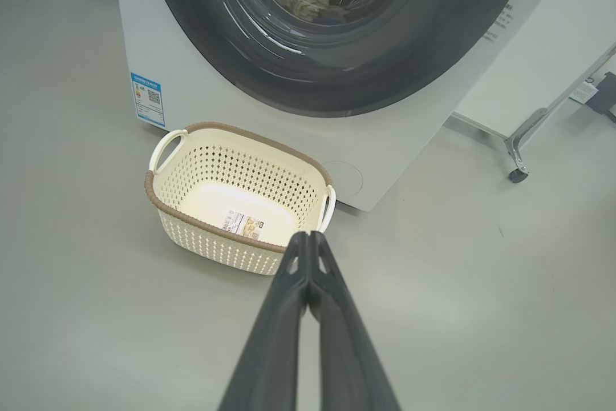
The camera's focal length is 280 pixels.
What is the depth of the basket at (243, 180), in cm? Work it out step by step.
Physical size: about 24.4 cm
Opposite edges: (213, 260), (260, 136)
Size in the image = sqrt((260 - 213)^2 + (260 - 136)^2) = 133 px
Distance = focal length * physical size / size in the image = 280 * 24.4 / 133 = 51.4 cm
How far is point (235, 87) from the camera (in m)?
0.507
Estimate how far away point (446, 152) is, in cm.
102.9
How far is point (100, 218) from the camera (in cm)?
49.0
